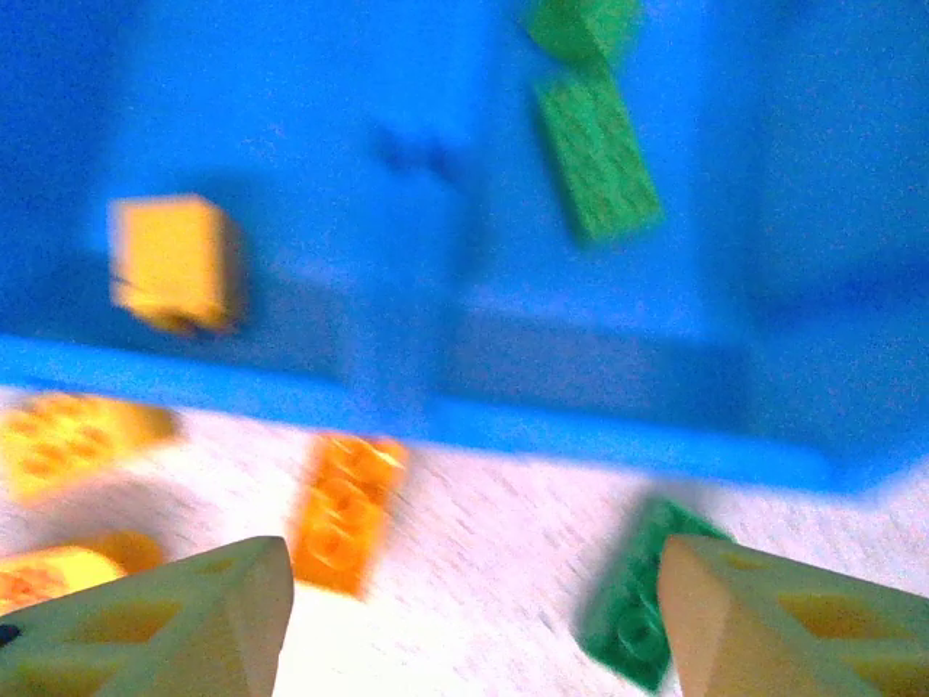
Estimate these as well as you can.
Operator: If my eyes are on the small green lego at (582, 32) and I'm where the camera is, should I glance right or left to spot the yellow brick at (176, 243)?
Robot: Left
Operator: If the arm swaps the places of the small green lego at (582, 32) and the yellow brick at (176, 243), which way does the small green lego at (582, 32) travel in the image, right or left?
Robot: Left
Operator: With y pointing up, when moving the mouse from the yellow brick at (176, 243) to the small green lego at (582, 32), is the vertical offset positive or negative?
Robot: Positive
